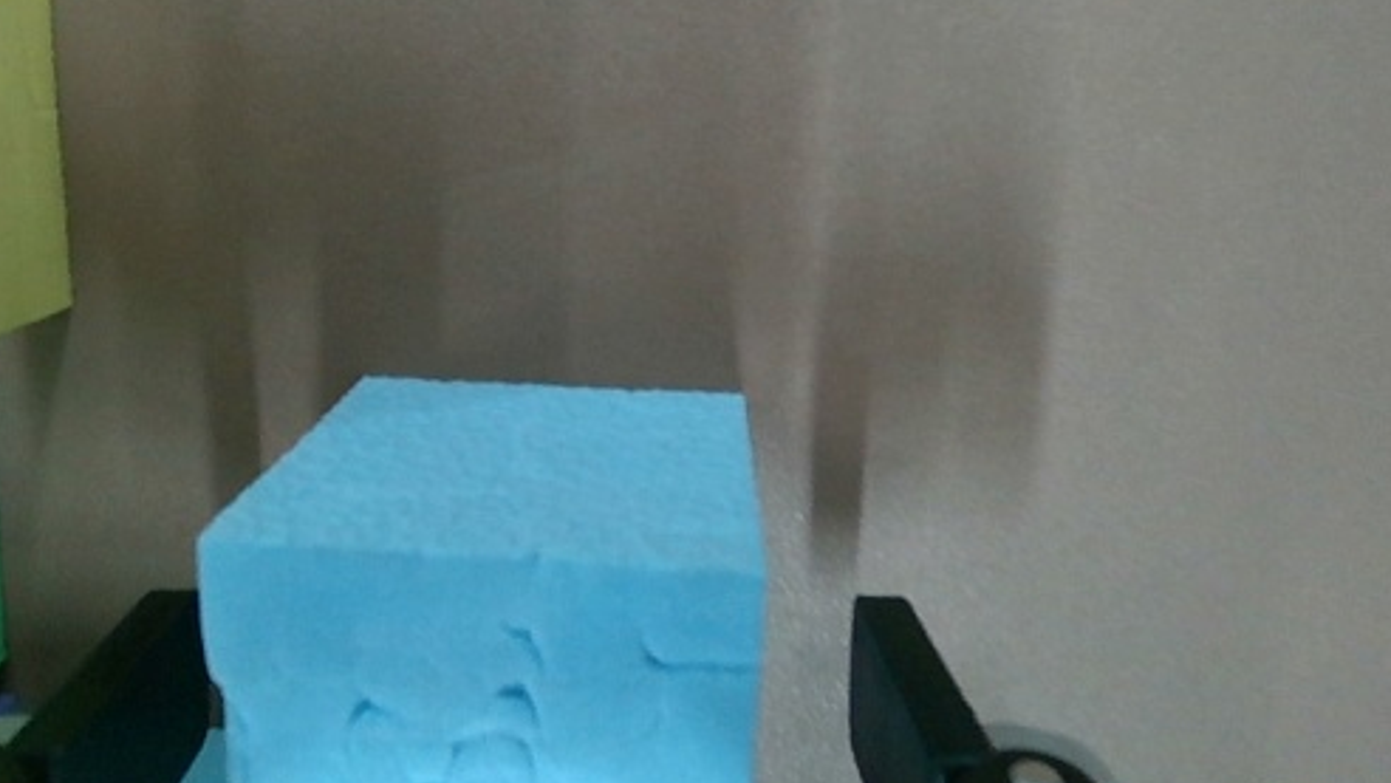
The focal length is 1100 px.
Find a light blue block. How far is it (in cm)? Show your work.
Position in the image: (484, 600)
Edge pixels: (207, 644), (759, 644)
Span in the image = 759 - 207 = 552 px
Real span: about 5.5 cm
Distance = focal length * real span / span in the image = 1100 * 5.5 / 552 = 11.0 cm
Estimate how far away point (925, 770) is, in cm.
11.5
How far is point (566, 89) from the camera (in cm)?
15.9
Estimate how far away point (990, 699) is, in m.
0.168
